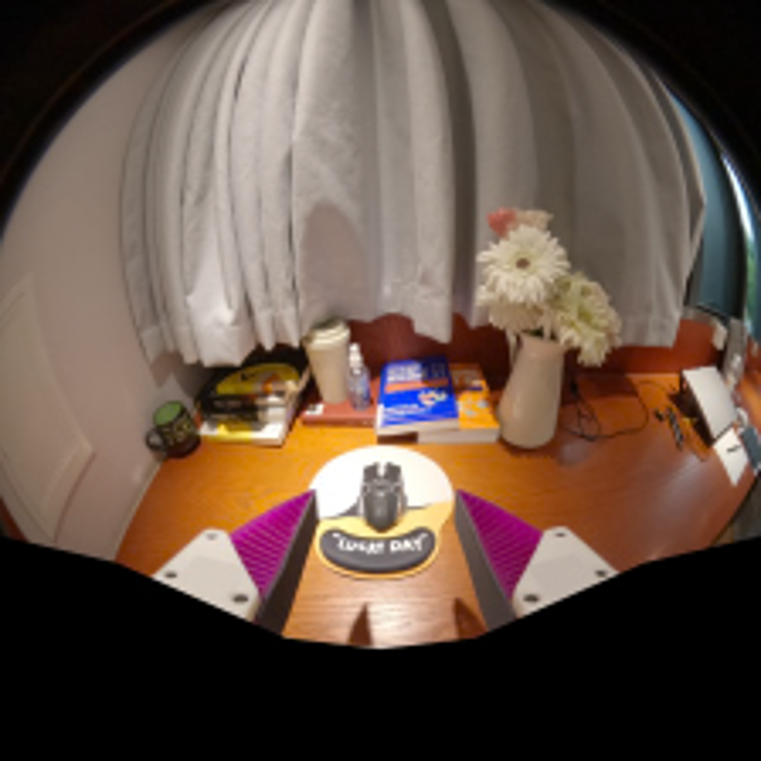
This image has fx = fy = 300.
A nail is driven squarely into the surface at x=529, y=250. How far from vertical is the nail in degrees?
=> 57
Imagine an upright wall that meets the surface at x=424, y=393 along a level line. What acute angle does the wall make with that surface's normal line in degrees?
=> 6
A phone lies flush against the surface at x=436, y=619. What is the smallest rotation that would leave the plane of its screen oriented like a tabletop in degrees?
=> 0
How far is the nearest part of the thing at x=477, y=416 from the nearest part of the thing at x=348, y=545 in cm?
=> 12.7
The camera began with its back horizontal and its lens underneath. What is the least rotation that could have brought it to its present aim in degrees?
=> 55
